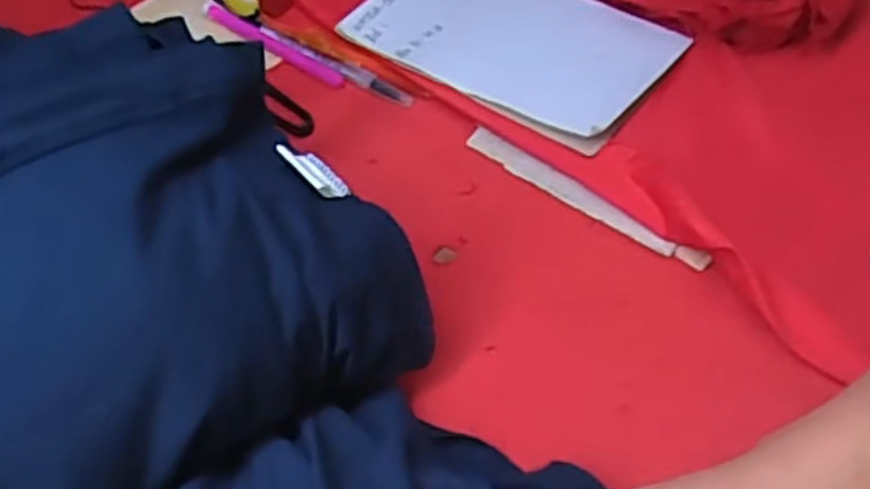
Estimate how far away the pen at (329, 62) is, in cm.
59.9
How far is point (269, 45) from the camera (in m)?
0.61
